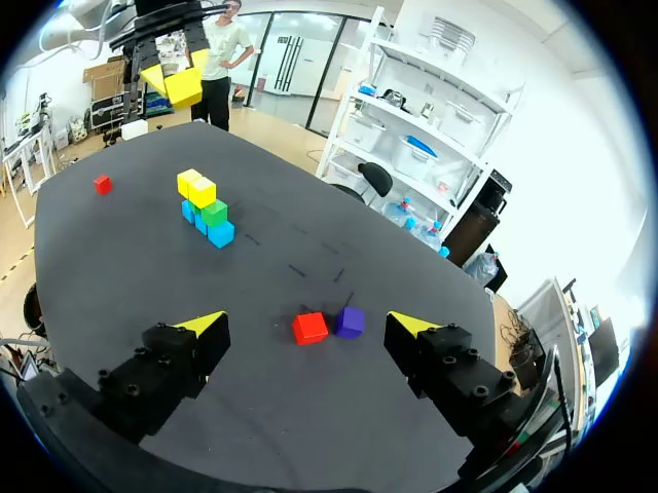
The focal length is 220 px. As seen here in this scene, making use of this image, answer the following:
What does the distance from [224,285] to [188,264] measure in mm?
64

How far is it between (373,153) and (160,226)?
1539 millimetres

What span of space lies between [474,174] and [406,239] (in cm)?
153.9

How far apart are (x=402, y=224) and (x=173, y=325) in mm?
1295

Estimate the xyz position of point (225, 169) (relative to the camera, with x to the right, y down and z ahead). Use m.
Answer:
(-0.213, -0.166, 0.472)

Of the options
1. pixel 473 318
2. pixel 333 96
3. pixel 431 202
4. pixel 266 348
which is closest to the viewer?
pixel 266 348

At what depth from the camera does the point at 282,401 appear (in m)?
0.19

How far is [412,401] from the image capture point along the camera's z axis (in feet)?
0.70

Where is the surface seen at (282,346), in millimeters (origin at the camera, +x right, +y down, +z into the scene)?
(-39, 130, 237)

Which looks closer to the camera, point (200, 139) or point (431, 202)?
point (200, 139)

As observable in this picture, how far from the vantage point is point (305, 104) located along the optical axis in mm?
3103

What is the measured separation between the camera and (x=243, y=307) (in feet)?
0.85

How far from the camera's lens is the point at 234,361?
0.21 m

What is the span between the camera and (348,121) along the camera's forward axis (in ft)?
4.64

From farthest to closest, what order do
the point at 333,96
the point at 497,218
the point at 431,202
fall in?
the point at 333,96
the point at 431,202
the point at 497,218

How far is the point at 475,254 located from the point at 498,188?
0.61 metres

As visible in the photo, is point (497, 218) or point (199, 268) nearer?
point (199, 268)

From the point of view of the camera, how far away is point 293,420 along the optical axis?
17.3 cm

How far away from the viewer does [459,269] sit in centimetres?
47.6

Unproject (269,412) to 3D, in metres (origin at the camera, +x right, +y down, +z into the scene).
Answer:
(-0.048, 0.186, 0.174)

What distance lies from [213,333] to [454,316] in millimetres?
441

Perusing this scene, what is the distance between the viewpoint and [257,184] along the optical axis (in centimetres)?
46.5

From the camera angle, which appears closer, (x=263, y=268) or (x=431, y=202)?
(x=263, y=268)
